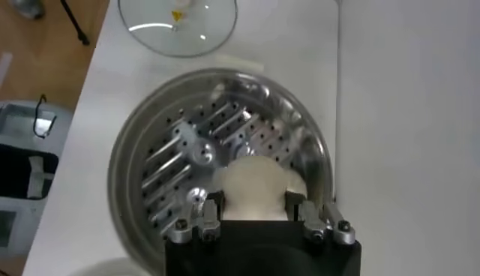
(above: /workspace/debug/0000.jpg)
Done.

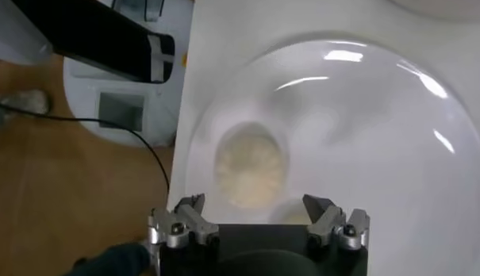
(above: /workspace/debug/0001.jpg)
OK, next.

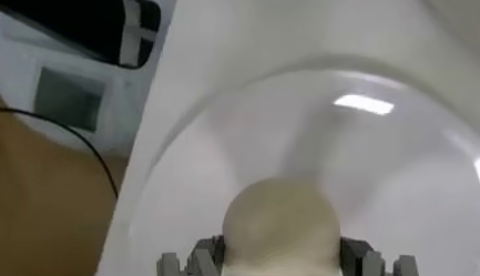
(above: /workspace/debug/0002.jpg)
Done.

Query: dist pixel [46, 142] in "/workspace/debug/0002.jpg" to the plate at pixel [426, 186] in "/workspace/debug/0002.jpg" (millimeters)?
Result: 1157
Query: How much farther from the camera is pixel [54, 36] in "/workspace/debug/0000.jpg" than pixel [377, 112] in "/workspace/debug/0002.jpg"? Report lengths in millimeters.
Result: 1008
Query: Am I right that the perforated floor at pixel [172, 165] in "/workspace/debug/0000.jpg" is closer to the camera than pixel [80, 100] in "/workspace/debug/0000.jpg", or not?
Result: Yes
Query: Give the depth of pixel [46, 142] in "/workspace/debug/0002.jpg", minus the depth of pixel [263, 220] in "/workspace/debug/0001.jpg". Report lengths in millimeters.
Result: 858
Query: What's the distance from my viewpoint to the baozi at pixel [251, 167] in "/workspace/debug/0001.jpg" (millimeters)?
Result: 311
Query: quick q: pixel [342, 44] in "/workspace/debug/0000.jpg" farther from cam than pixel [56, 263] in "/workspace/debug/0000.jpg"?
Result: Yes
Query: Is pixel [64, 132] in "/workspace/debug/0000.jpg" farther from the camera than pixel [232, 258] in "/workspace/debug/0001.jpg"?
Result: Yes
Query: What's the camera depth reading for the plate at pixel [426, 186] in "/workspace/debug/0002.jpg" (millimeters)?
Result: 285
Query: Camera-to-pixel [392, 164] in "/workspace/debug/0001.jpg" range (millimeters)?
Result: 291
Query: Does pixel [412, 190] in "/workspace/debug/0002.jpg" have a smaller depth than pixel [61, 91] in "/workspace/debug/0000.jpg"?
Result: Yes
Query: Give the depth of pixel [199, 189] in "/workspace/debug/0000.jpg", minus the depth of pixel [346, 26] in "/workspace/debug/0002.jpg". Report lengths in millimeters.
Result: 55
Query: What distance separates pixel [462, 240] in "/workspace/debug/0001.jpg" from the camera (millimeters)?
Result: 272
